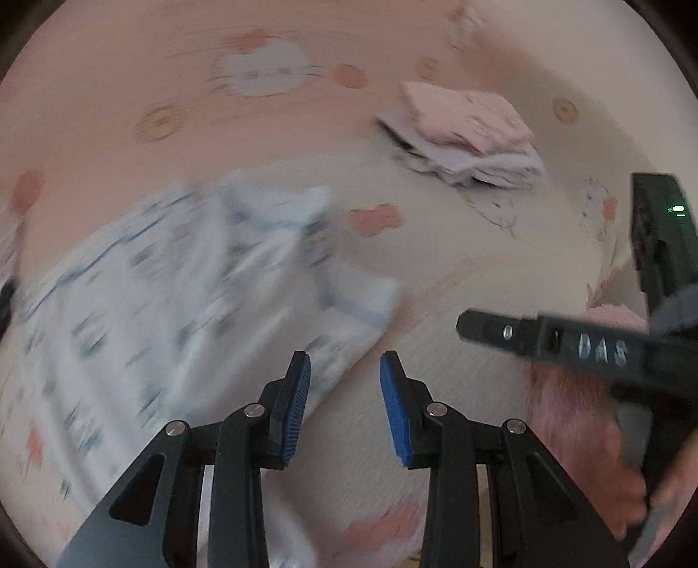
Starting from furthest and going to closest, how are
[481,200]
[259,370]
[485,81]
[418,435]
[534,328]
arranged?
[485,81]
[481,200]
[259,370]
[534,328]
[418,435]

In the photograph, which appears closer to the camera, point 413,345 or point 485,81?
point 413,345

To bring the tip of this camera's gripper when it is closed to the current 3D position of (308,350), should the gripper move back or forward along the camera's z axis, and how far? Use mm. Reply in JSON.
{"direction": "forward", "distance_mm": 50}

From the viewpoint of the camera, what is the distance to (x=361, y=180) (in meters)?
0.29

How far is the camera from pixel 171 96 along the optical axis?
26.0cm

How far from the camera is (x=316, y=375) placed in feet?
0.56

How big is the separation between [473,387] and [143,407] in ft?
0.82

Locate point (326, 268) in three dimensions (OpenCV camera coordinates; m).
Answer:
(-0.015, -0.017, 0.216)

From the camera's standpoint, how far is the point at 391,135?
35.9 centimetres

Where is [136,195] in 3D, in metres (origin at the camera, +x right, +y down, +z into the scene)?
(-0.250, -0.114, 0.233)

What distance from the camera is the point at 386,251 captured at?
239 mm

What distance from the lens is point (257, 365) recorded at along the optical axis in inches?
6.30

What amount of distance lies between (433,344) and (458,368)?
0.03 meters

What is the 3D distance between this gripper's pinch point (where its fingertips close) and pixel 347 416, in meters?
0.06

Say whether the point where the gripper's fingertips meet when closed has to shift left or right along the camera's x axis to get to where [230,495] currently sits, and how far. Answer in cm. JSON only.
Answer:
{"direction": "left", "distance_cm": 2.7}

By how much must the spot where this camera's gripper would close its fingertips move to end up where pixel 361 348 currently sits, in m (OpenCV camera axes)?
(0.012, 0.007, 0.058)

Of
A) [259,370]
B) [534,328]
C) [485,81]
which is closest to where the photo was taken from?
[534,328]

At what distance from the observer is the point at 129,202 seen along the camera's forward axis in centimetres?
22.6

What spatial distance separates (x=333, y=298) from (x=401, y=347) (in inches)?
2.50

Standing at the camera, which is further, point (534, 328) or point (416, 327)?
point (416, 327)

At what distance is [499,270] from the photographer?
0.25m

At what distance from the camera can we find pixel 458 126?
284 millimetres

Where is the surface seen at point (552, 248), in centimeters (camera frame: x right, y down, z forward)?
(29.6, -5.9, 29.6)

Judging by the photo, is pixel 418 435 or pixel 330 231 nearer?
pixel 418 435

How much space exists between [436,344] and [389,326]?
0.04m

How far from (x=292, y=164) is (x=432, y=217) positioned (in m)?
0.17

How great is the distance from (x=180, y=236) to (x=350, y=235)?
163 millimetres
